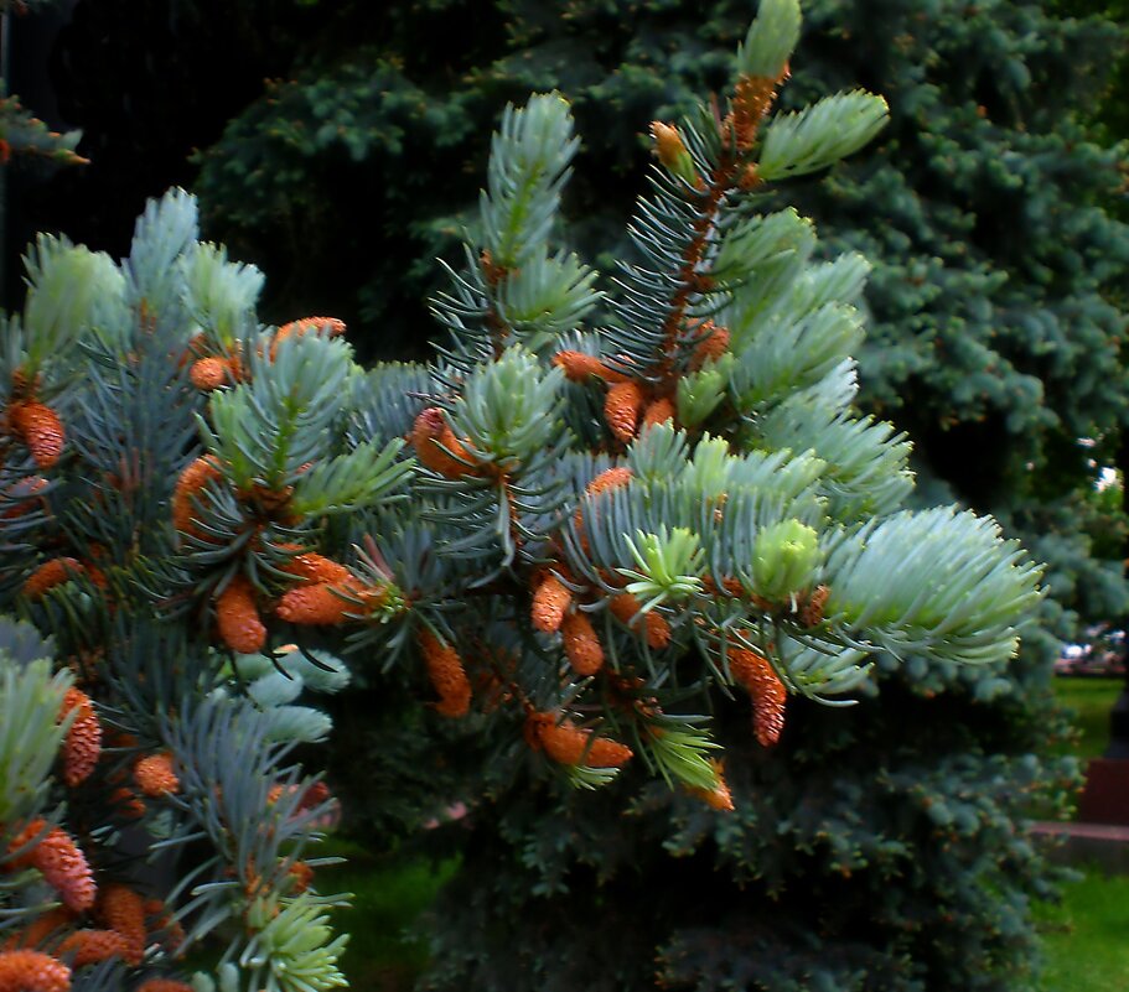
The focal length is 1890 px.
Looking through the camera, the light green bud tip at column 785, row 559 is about 0.481 metres away.
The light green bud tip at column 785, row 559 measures 0.017 metres across.
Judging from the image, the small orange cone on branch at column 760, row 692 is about 0.028 metres long.
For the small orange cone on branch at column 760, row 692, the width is 0.010 metres.
